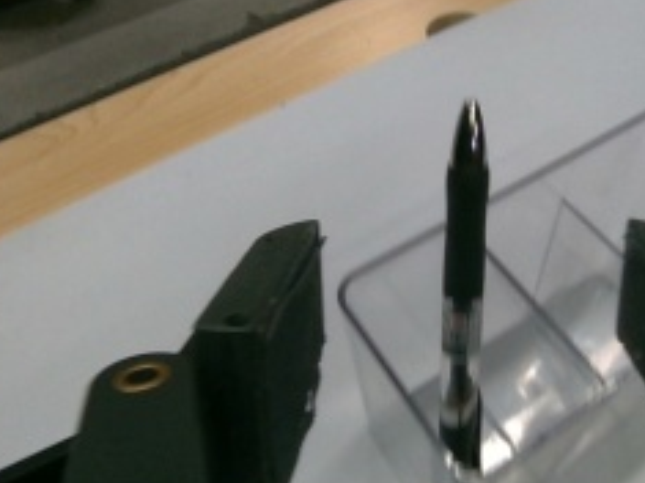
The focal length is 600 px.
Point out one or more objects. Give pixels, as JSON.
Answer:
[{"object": "black ballpoint pen", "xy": [465, 286]}]

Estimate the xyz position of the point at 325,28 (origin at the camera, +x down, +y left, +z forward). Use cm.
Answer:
(-15.3, -0.3, 42.9)

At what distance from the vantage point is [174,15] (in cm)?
156.7

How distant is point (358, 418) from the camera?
239 mm

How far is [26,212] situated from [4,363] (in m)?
0.109

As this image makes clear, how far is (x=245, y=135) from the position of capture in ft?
1.117

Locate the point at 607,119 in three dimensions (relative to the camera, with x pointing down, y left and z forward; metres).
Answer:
(-0.069, -0.161, 0.316)

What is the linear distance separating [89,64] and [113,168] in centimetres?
125.0

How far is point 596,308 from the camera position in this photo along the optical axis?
0.820 ft

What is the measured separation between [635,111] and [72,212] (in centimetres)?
30.9

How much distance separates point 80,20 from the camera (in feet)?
5.232

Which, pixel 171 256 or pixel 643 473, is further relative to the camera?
pixel 171 256

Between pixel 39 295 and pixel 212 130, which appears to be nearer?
pixel 39 295

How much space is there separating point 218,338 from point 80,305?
0.778ft

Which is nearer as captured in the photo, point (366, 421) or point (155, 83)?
point (366, 421)

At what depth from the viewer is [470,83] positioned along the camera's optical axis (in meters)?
0.346

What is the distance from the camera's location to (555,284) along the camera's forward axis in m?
0.229

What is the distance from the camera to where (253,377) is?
7.2 centimetres
